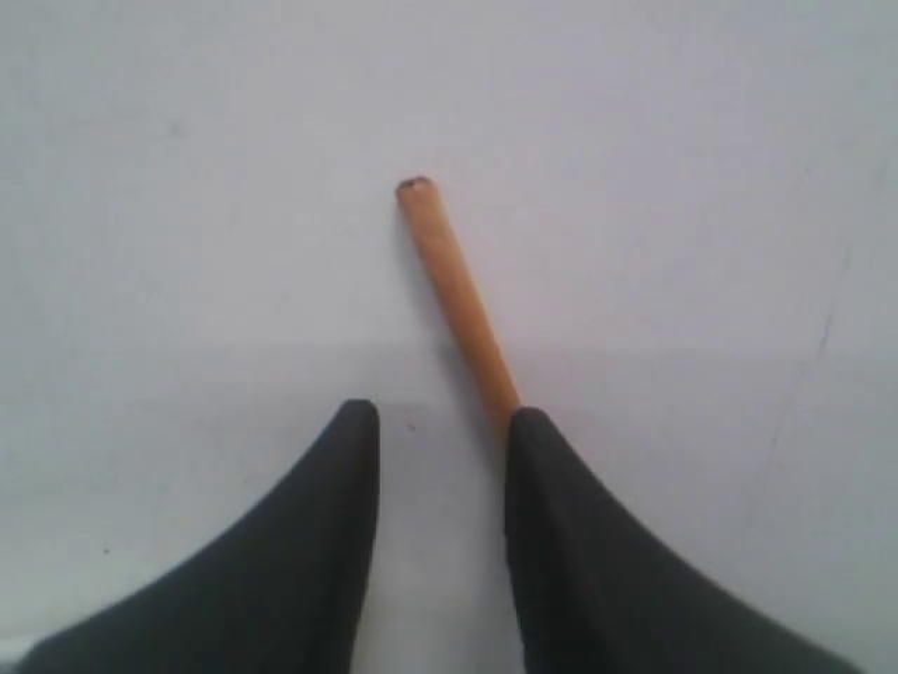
wondering how long the wooden chopstick is 5.0 cm
